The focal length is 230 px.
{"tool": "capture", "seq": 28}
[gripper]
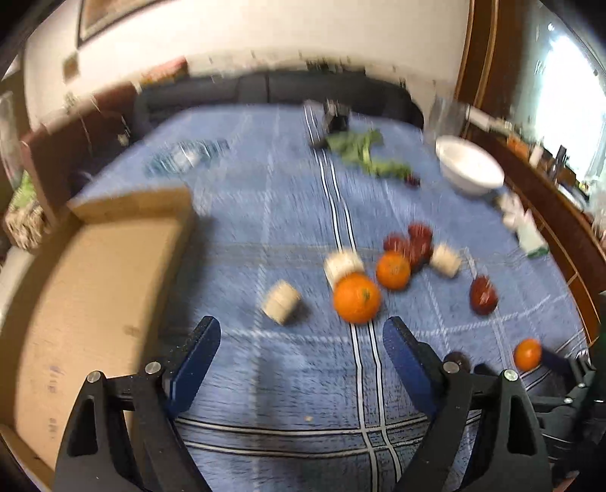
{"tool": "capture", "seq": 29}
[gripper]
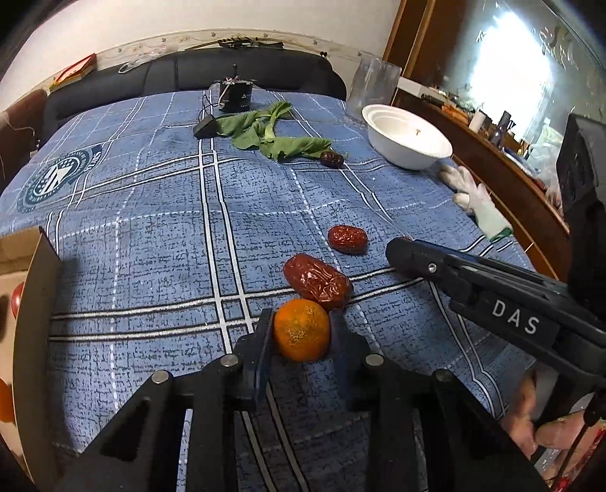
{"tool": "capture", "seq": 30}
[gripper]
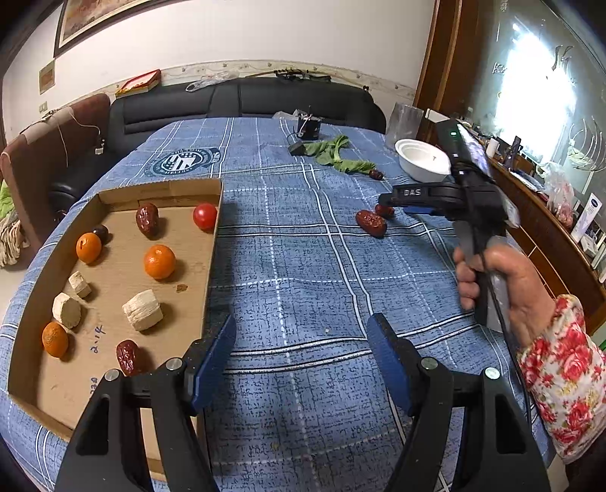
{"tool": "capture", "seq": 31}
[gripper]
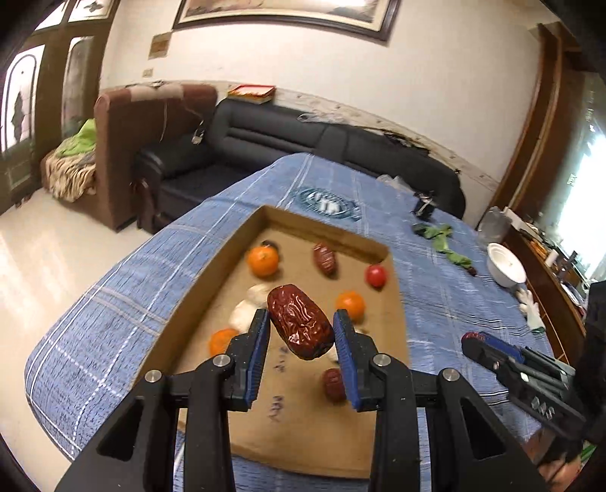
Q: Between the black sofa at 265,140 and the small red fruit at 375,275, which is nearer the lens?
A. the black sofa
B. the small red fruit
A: B
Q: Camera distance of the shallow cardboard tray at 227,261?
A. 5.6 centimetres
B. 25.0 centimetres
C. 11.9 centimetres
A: B
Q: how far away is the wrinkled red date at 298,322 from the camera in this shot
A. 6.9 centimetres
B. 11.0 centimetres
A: B
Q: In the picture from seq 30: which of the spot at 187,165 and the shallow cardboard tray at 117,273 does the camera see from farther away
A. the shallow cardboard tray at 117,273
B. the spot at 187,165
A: B
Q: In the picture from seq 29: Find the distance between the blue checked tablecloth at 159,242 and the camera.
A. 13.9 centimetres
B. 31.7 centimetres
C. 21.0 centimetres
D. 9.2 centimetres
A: A
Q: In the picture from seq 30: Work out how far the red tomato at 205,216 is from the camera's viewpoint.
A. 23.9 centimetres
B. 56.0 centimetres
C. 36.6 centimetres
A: A
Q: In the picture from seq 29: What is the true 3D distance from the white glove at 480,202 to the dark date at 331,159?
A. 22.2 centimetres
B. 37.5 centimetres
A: A
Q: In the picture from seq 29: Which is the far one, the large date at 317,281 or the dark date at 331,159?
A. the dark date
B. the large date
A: A
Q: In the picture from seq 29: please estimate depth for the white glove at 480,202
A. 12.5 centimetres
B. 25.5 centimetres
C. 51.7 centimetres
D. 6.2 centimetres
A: B
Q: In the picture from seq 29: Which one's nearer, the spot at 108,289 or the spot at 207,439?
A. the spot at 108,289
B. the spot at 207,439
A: B
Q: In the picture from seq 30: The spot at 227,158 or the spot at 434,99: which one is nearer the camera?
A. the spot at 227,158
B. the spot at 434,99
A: A
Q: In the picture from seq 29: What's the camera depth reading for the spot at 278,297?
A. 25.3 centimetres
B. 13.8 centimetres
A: B
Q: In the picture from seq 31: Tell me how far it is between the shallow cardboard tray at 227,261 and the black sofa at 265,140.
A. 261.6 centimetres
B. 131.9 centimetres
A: B
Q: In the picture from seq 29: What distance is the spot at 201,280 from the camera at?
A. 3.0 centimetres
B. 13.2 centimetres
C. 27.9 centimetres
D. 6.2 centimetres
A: B
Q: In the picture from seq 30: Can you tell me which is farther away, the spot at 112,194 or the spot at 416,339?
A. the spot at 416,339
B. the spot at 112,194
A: B
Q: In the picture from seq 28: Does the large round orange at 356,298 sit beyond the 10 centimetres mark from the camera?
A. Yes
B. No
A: A
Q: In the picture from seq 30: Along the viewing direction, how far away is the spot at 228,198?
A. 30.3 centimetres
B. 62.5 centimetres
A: A
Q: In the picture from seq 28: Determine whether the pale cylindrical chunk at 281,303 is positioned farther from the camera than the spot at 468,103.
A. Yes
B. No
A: B
